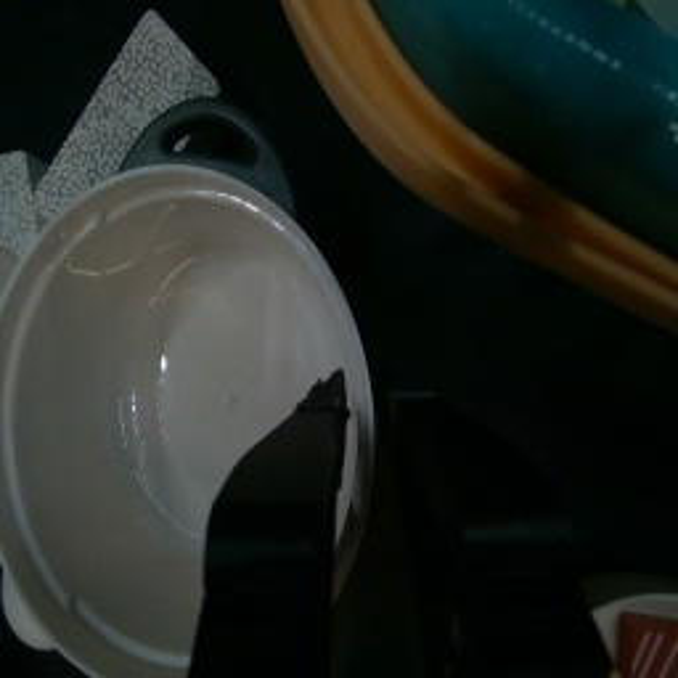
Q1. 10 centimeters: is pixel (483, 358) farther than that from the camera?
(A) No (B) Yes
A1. B

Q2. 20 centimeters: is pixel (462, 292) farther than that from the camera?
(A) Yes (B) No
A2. B

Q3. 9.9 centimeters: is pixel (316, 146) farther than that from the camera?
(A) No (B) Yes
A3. B

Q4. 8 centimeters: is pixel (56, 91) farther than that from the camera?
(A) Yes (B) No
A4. A

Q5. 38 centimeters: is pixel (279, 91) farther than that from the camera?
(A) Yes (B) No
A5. B

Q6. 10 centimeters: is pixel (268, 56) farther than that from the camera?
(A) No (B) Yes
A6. B

